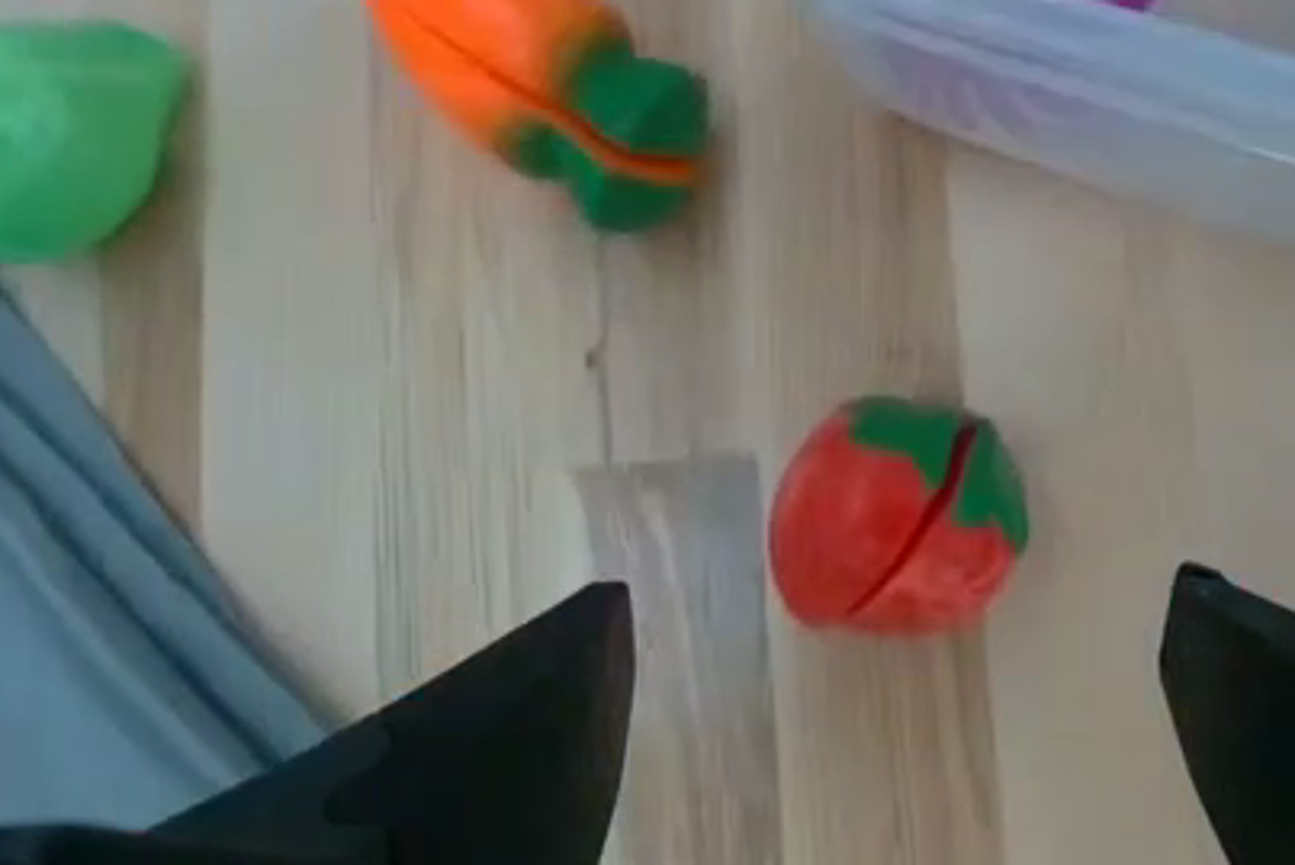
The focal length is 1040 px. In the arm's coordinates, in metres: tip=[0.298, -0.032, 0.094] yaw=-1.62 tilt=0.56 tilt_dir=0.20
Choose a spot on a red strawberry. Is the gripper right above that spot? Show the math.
Red strawberry: pixel (901, 500)
Going straight down, the gripper lands at: (917, 633)
Error right in the image ≈ -0.001 m
Error up in the image ≈ 0.022 m
Image right, in the arm's axes = (cos(yaw), sin(yaw)) = (cos(-1.62), sin(-1.62)) = (-0.049, -0.999)
Image up, in the arm's axes = (-sin(yaw), cos(yaw)) = (0.999, -0.049)
Move = error right · image right + error up · image up = -0.001 · (-0.049, -0.999) + 0.022 · (0.999, -0.049) = (0.022, 0.000) m
New position = tip + move = (0.298, -0.032) + (0.022, 0.000) = (0.320, -0.032) m
Length of the move = √(0.022² + 0.000²) = 0.022 m
Lined up (within 0.02 m)? 0.022 ≥ 0.02, so no
